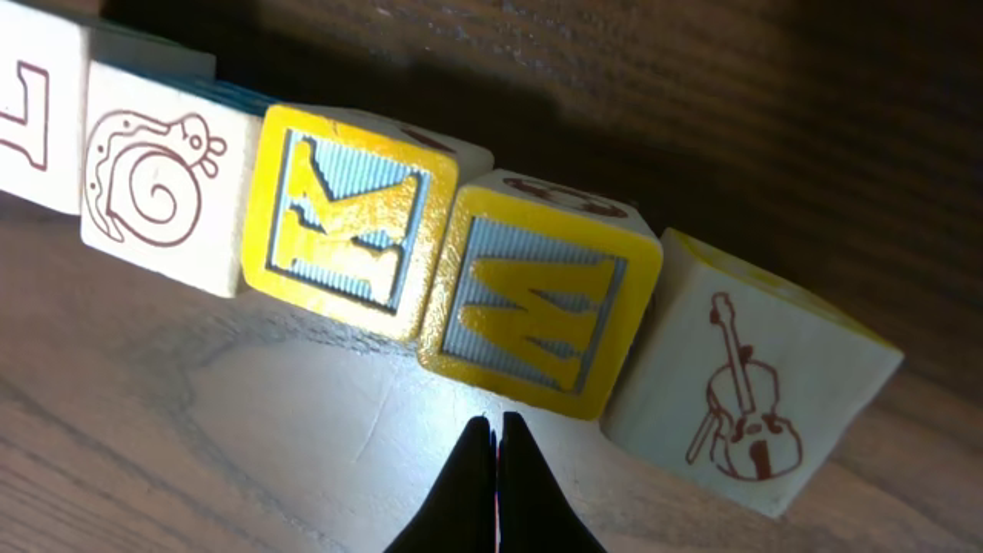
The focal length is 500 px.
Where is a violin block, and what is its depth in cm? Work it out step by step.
Location: (754, 383)
Endpoints: (640, 337), (845, 429)
Size in the image = √((845 − 640)² + (429 − 337)²) = 225 px
Actual size ≈ 3.0 cm
Depth = focal length × actual size ÷ size in the image = 500 × 3.0 ÷ 225 = 6.7 cm
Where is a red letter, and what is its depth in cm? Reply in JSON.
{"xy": [31, 131], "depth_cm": 8.1}
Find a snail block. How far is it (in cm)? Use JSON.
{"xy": [154, 194], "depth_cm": 7.8}
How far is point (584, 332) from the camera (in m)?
0.070
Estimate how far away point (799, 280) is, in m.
0.092
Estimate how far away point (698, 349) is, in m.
0.069
